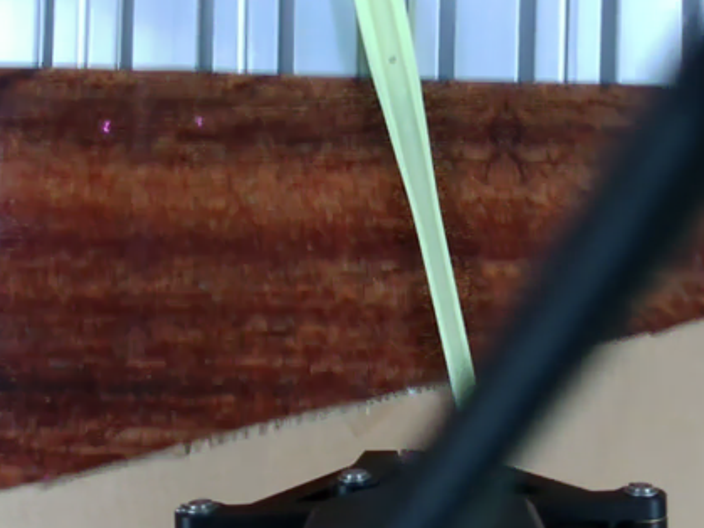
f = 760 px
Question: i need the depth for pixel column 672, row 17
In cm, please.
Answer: 36.2 cm

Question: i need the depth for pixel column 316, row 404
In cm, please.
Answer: 37.7 cm

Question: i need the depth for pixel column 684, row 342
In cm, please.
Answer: 35.5 cm

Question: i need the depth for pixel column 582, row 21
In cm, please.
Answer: 36.7 cm

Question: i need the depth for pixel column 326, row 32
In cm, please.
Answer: 38.2 cm

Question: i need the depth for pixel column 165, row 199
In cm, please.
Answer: 38.7 cm

